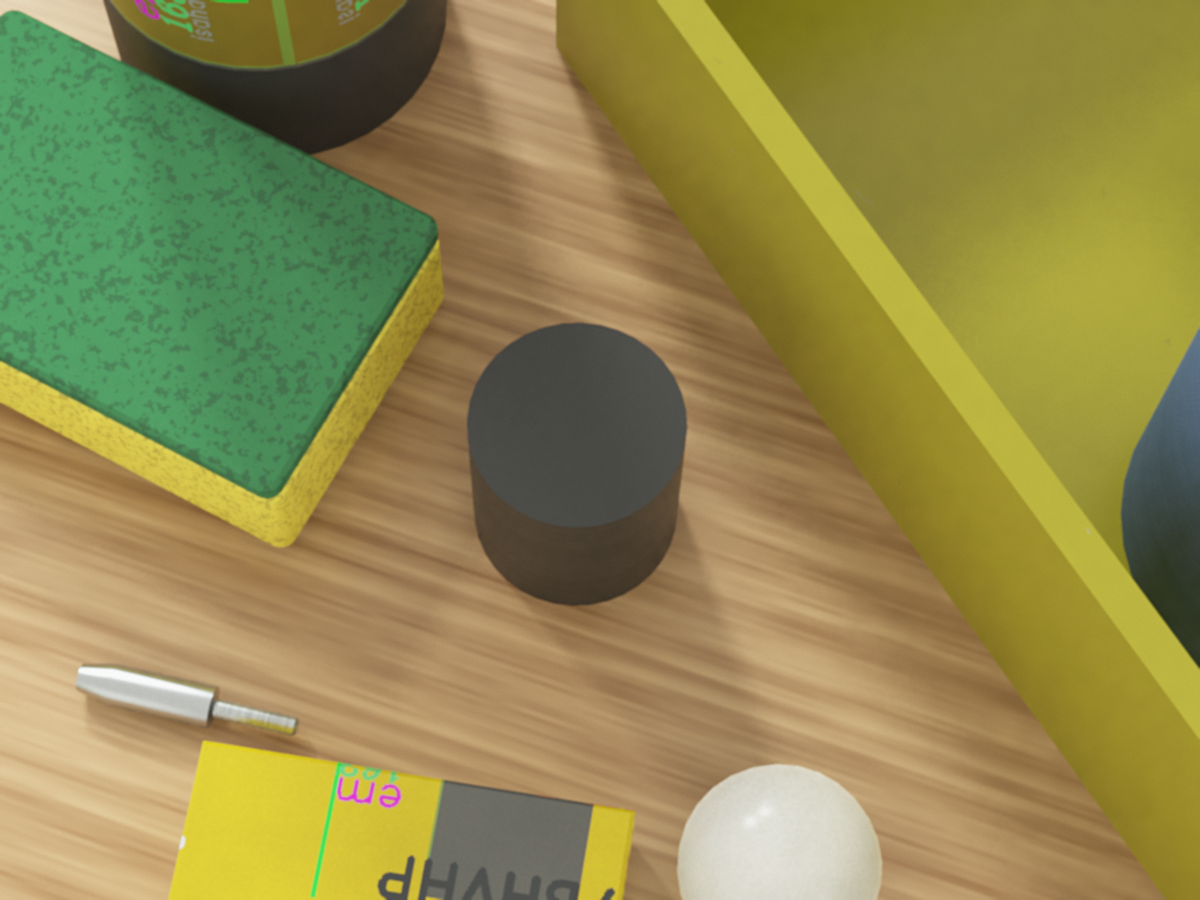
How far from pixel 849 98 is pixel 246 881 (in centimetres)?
22.3

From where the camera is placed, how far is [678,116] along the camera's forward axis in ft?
1.894

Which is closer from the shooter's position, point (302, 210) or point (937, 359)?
point (937, 359)

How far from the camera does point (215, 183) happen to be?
577mm

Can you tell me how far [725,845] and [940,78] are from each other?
19.4 centimetres

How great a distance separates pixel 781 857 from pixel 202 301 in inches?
6.42

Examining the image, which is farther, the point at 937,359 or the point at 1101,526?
the point at 1101,526

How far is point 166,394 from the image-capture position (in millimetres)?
560

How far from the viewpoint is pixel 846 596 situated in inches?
23.02

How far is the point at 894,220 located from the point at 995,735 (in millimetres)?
117

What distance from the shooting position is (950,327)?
60.4 cm

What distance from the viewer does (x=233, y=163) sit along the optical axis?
1.898 ft

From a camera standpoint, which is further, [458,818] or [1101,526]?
[1101,526]

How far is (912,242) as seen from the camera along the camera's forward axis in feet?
2.006

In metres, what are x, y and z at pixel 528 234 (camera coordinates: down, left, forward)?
(-0.048, 0.016, 0.614)

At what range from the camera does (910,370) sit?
20.92 inches

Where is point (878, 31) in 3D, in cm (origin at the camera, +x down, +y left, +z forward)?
(-9.5, -6.3, 63.0)
